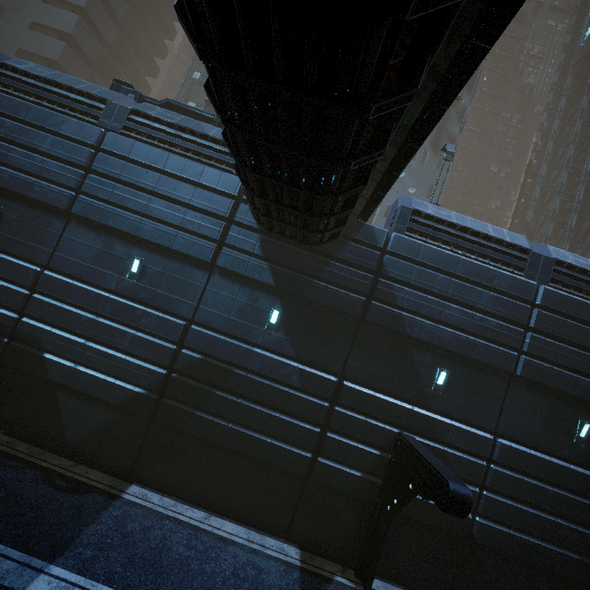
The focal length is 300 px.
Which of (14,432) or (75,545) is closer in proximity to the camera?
(75,545)

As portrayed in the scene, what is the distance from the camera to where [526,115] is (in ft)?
176

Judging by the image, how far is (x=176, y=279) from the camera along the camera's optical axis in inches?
447

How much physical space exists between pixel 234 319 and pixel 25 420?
8400mm

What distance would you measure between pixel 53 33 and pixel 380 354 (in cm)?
4161

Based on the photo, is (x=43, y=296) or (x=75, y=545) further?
(x=43, y=296)

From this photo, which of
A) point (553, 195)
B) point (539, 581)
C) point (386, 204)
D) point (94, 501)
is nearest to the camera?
point (94, 501)

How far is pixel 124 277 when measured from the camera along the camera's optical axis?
1134 cm

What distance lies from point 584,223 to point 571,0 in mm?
61945

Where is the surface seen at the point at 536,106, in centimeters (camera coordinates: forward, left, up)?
(5453, -4473, 3485)

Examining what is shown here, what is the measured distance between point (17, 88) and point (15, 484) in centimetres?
1514

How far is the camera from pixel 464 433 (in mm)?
10656

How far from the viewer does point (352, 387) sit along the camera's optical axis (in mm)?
10781

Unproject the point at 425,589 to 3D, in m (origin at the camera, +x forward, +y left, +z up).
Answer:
(10.31, -4.56, -10.30)

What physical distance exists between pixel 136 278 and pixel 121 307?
1.20 m

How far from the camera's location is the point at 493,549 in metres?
10.5

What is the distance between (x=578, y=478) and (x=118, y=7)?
2025 inches

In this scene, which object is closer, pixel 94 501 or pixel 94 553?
pixel 94 553

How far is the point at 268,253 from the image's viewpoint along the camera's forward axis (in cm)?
1127

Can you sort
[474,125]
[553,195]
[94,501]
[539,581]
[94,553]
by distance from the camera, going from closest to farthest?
[94,553], [94,501], [539,581], [553,195], [474,125]

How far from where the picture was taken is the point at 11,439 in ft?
34.3

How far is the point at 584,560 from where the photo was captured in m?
10.3

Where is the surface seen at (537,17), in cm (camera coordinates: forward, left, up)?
(5647, -4650, 5320)
